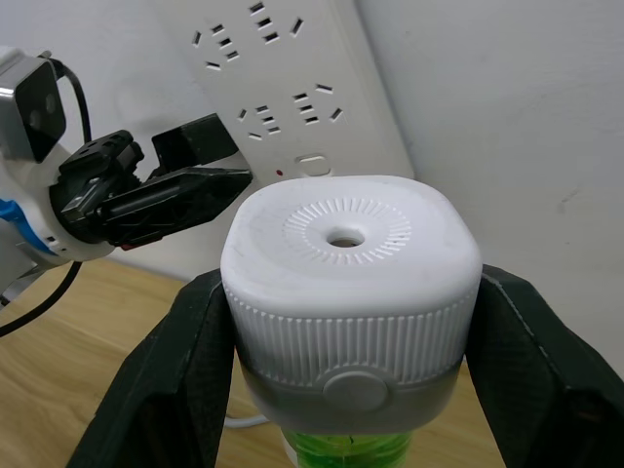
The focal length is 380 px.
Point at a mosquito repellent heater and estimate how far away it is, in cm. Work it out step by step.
Position in the image: (351, 267)
Edge pixels: (233, 321), (470, 321)
Span in pixels = 470 - 233 = 237 px
True span ≈ 4.9 cm
Depth = focal length × true span / span in pixels = 380 × 4.9 / 237 = 7.9 cm
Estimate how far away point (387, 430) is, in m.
0.085
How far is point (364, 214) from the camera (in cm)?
9.8
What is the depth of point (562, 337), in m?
0.064
